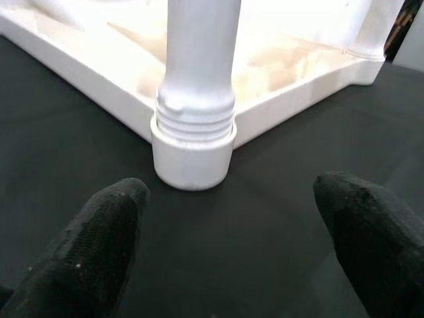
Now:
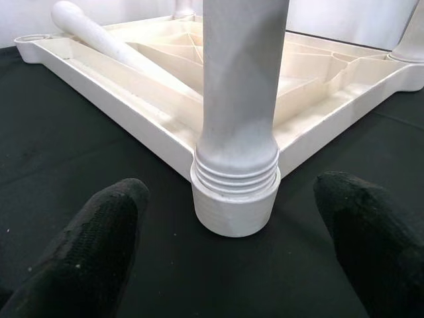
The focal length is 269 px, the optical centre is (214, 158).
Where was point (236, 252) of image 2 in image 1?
[192, 203]
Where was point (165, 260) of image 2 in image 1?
hidden
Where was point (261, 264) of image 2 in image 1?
[215, 213]
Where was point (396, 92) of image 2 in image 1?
[351, 84]
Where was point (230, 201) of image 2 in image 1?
[187, 148]
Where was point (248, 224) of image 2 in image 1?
[204, 176]
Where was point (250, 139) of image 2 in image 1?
[208, 84]
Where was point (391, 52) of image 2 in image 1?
[347, 48]
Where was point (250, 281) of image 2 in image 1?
[204, 227]
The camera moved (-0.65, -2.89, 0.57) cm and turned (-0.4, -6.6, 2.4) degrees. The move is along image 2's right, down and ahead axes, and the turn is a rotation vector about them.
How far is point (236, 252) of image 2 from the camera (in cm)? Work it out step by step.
In image 1: (192, 203)
Lens distortion: small
With the camera's turn undone = (192, 203) rotated by (0.4, 6.6, -2.4) degrees = (225, 201)
Parallax in y = 201 - 252 = -51 px
Pixels from centre = 201 - 158 = 43 px
Depth = (focal length * move down - pixels from centre * move ahead) / parallax = (269 * (-2.89) - 43 * 0.57) / (-51) = (-777.41 - 24.51) / (-51) = -801.92 / (-51) = 15.7 cm
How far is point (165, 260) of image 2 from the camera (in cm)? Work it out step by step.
In image 1: hidden, so can't triangulate
Depth by eye: about 15.2 cm
